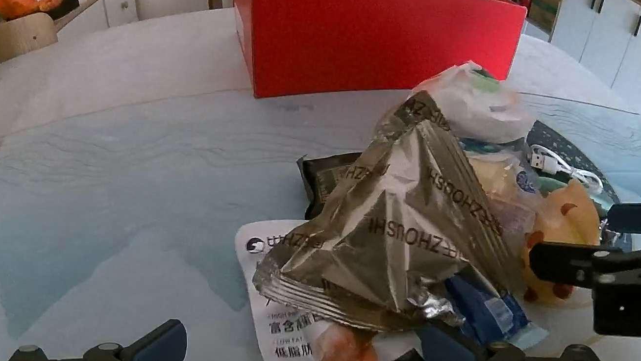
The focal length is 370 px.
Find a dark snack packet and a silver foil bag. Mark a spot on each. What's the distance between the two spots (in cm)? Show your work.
Dark snack packet: pixel (321, 174), depth ~ 20.9 cm
Silver foil bag: pixel (407, 219), depth ~ 13.5 cm
Difference across the image ~ 4.1 cm
Depth difference = 20.9 - 13.5 = 7.4 cm
Distance = sqrt(difference across the image**2 + depth difference**2) = sqrt(4.1**2 + 7.4**2) = 8.5 cm
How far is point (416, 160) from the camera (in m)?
0.139
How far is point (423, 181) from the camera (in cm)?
13.8
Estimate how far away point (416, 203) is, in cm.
13.6
